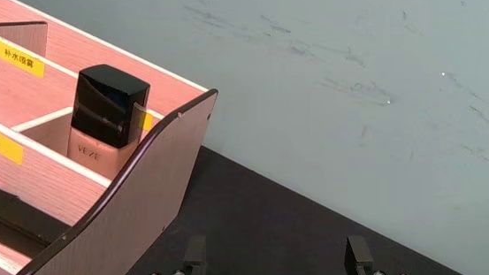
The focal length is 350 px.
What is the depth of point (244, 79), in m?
0.444
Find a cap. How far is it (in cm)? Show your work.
Pixel: (110, 102)
Opposite edges: (103, 142), (116, 68)
Span in pixels = sqrt((116 - 103)**2 + (142 - 68)**2) = 75 px
Actual span ~ 4.9 cm
Depth = focal length * actual span / span in pixels = 350 * 4.9 / 75 = 22.9 cm
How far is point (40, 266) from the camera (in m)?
0.150
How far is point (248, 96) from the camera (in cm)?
45.0
